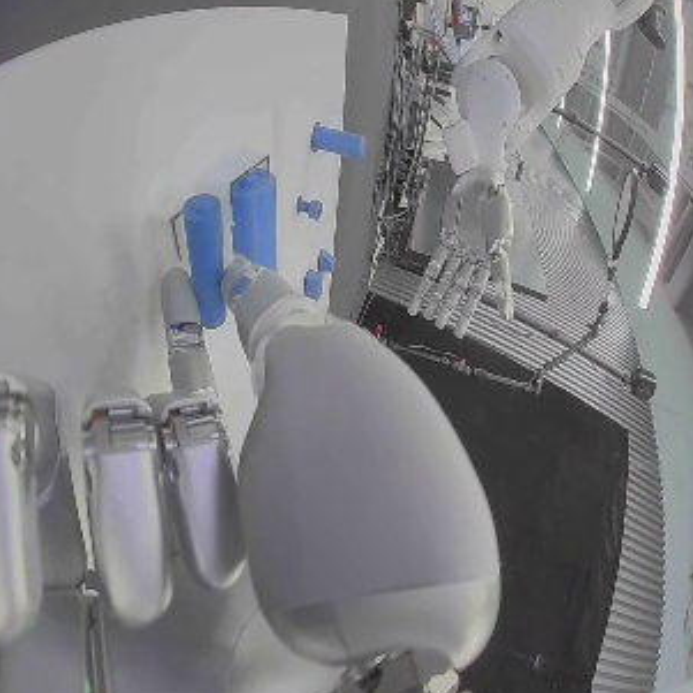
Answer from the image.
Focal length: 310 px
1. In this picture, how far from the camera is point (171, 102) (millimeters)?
105 mm
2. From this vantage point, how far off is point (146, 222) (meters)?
0.111 m
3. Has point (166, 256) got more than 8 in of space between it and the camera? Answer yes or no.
no
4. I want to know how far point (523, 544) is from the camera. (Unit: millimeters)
941 mm
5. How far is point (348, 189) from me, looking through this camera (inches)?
17.5 in
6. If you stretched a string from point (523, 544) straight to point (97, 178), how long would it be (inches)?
49.9 in
